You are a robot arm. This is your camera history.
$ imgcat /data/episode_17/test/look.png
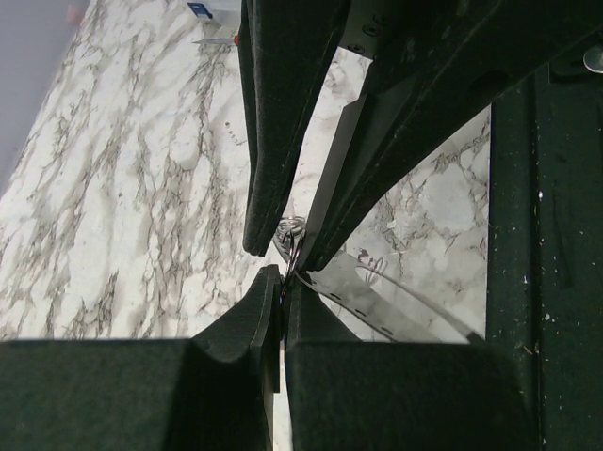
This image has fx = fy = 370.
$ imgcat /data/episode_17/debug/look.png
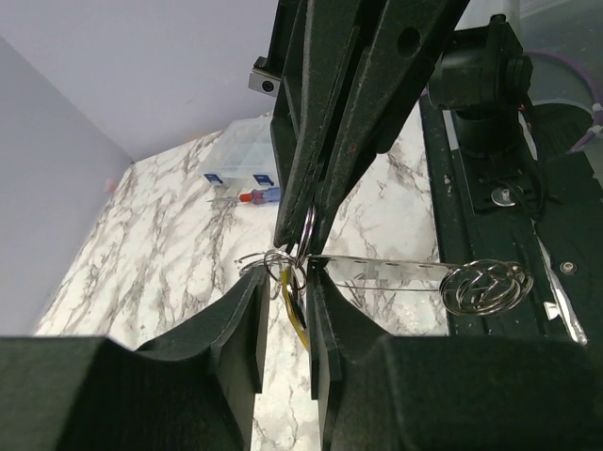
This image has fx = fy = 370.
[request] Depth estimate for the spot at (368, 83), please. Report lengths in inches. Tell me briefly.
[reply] About 4.9 in from the camera.
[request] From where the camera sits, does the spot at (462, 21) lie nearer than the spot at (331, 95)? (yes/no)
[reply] no
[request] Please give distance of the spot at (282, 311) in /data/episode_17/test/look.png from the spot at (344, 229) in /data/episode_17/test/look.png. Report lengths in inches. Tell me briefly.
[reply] Approximately 1.5 in.
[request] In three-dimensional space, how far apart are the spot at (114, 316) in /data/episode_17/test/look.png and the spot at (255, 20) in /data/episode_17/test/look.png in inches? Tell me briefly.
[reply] Around 15.7 in.
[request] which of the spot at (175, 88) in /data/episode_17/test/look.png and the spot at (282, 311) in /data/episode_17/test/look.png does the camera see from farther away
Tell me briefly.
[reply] the spot at (175, 88) in /data/episode_17/test/look.png
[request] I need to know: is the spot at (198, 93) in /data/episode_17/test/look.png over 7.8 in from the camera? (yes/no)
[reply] yes
